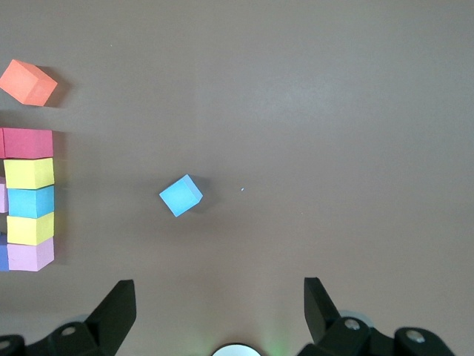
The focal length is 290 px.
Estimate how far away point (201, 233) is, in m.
0.662
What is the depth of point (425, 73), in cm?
59.4
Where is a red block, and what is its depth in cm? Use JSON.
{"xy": [24, 81], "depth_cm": 55.4}
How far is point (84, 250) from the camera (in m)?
0.674
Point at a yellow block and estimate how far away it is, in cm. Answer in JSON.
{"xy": [24, 230], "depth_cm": 60.4}
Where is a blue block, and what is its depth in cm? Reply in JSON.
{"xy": [181, 196], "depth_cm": 58.7}
